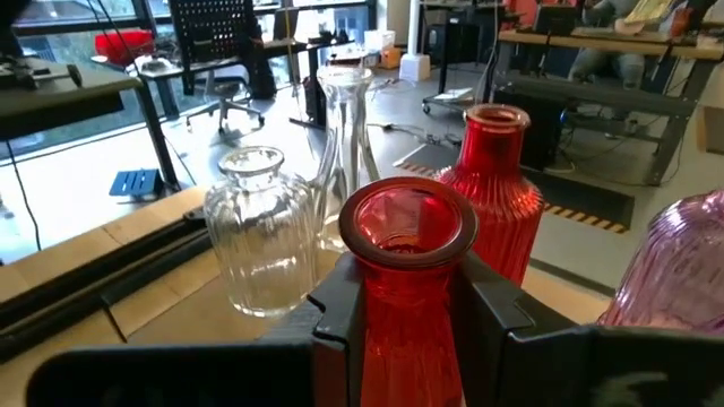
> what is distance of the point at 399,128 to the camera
~320.8 cm
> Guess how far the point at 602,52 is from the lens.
~248.5 cm
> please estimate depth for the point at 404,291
~9.2 cm
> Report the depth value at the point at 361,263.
~9.2 cm
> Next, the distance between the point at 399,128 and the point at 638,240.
~193.4 cm
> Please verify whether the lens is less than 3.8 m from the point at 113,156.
yes
